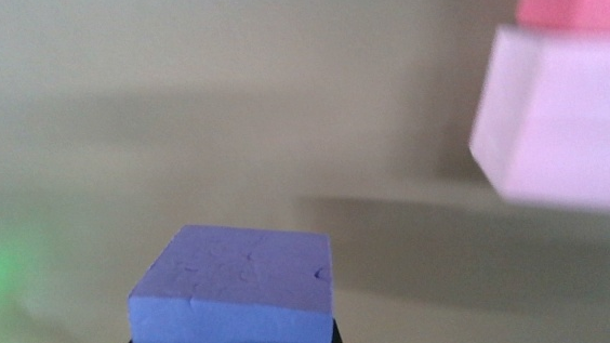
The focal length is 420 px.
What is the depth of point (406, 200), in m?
0.24
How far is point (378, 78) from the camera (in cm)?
21.1
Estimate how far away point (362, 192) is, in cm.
24.0
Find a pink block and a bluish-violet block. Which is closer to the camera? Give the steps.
Pink block: at (541, 131), depth ≈ 15.1 cm
Bluish-violet block: at (231, 318), depth ≈ 11.6 cm
Comparison: 11.6 < 15.1
Closer: bluish-violet block
